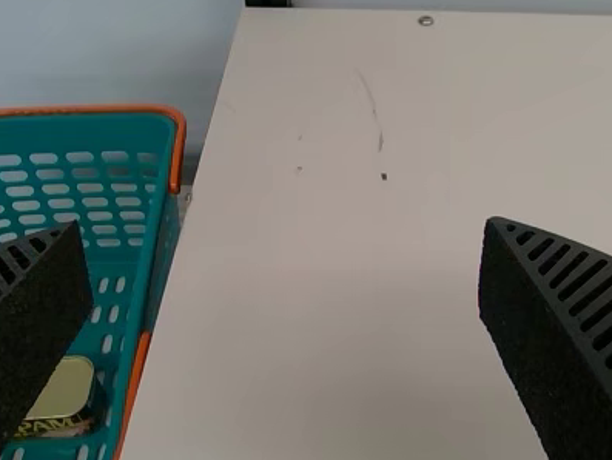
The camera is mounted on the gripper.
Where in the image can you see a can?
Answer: (68, 395)
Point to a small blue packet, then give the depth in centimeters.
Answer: This photo doesn't show any small blue packet.
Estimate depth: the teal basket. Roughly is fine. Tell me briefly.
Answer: It's roughly 39 centimeters from the lens.
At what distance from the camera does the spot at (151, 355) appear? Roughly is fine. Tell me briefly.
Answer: Looks like 32 centimeters.
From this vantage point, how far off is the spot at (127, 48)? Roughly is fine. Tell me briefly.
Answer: 66 centimeters from the camera.
